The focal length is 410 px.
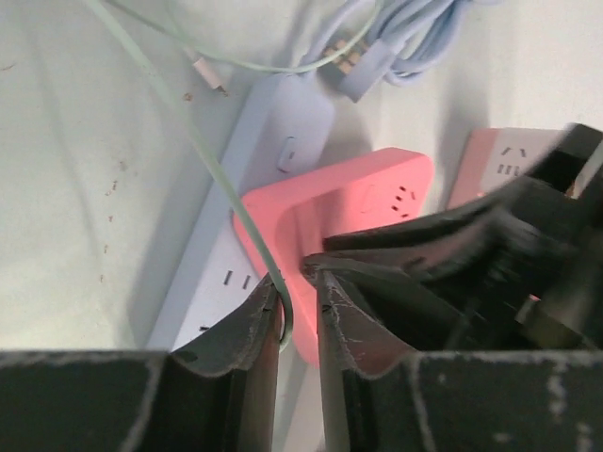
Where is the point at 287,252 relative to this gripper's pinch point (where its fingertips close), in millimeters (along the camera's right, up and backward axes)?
(-5, 6, -44)

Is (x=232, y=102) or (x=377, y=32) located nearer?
(x=232, y=102)

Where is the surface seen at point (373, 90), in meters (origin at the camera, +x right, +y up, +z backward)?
(0.050, 0.094, -0.281)

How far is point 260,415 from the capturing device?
8.2cm

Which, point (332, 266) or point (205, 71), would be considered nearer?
point (332, 266)

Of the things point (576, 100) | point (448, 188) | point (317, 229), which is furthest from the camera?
point (576, 100)

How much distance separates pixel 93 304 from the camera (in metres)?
0.203

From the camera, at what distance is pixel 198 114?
212 mm

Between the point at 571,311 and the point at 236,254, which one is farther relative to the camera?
the point at 236,254

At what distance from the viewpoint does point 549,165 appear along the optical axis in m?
0.116

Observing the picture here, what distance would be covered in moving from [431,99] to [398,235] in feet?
0.621

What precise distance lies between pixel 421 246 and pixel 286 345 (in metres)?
0.161

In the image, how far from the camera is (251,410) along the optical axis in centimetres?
7.0

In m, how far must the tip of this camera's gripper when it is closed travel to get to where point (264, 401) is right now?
0.063

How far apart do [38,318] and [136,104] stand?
111mm

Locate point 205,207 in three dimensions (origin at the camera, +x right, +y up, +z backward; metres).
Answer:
(-0.052, 0.010, -0.221)

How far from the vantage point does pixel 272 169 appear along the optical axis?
8.46 inches

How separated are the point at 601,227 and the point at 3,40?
0.216 m

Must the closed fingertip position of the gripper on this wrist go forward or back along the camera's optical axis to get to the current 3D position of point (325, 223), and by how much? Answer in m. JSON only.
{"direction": "forward", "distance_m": 0.057}

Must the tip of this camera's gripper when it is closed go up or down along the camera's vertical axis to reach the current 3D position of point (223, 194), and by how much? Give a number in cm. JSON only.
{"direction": "up", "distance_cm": 3.6}

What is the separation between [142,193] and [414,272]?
5.54 inches

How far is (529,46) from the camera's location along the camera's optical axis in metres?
0.385

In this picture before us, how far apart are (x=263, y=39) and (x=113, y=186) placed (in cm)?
11.3

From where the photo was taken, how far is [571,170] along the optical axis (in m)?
0.113

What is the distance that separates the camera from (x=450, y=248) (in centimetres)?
12.7

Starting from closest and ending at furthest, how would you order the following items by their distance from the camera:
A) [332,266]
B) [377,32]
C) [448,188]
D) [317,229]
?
[332,266] → [317,229] → [377,32] → [448,188]

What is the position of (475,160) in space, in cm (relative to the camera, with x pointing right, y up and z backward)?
(14.7, 5.5, -34.1)
